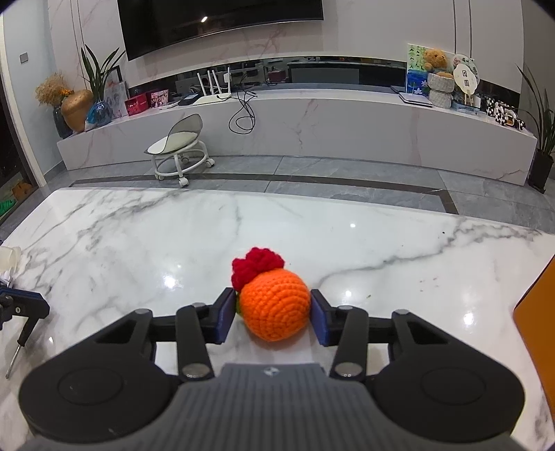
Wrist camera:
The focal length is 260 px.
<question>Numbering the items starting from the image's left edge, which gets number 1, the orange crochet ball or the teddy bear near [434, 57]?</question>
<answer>the orange crochet ball</answer>
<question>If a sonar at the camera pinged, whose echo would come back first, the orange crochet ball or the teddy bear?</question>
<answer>the orange crochet ball</answer>
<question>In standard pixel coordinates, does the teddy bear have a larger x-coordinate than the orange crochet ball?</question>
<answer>yes</answer>
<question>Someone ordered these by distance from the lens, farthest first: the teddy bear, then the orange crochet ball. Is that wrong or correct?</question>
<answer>correct</answer>
